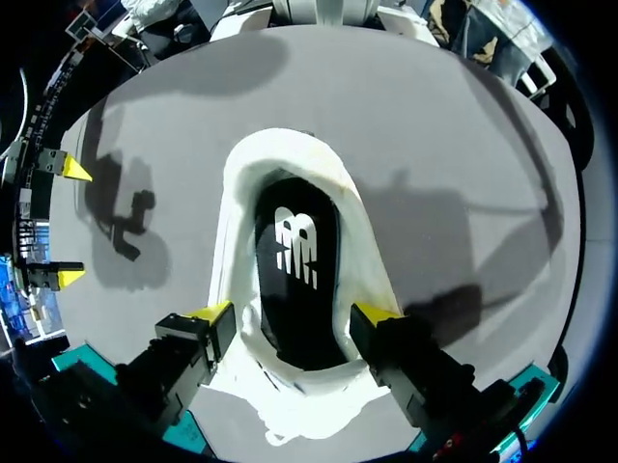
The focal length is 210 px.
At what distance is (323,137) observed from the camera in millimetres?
186

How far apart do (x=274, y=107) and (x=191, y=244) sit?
0.17m

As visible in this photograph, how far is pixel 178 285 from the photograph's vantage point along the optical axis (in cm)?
19.8

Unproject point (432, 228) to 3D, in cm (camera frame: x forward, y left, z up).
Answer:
(17.8, -13.1, 0.3)

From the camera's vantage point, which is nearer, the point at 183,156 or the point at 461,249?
the point at 461,249

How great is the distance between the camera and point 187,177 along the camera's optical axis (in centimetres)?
19.7

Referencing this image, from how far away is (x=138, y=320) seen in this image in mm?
204

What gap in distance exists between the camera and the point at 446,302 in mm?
176

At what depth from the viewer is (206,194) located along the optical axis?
19.5cm

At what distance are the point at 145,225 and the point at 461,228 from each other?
1.220ft

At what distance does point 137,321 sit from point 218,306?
9.85 inches

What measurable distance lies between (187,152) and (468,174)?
1.075 ft

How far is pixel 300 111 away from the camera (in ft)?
0.61

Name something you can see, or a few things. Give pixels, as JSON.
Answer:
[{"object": "shoe", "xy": [241, 202]}, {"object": "dark insole", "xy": [294, 274]}]

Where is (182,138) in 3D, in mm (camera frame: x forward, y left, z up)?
(198, 145, 112)

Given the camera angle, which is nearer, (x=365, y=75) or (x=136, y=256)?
(x=365, y=75)

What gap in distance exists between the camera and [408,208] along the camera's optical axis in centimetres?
18.0
